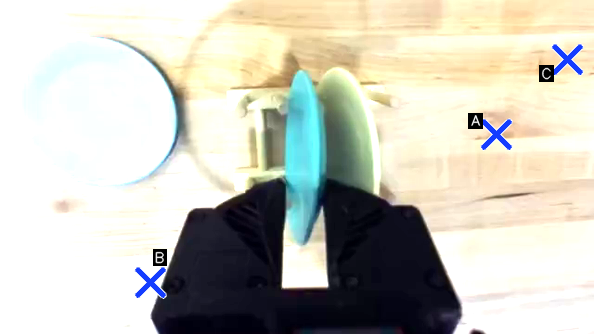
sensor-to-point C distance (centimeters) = 30.1
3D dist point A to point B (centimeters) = 34.7
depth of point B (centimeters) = 31.5
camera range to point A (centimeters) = 31.3
